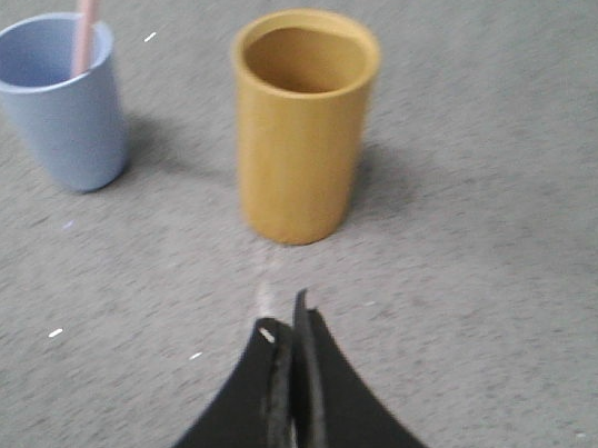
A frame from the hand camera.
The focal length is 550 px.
[INFO] farther object (the spot at 218,430 | the spot at 308,39): the spot at 308,39
[INFO] the spot at 86,291 observed depth: 356 mm
[INFO] camera depth of the spot at 316,145: 308 mm
[INFO] Euclidean distance the spot at 188,441 to the spot at 218,430: 4 mm
[INFO] the spot at 498,226 or the spot at 311,406 farther away: the spot at 498,226
[INFO] estimated 3D distance, the spot at 86,291 to the spot at 311,406: 310 mm
[INFO] distance from camera to the spot at 188,441: 71 mm
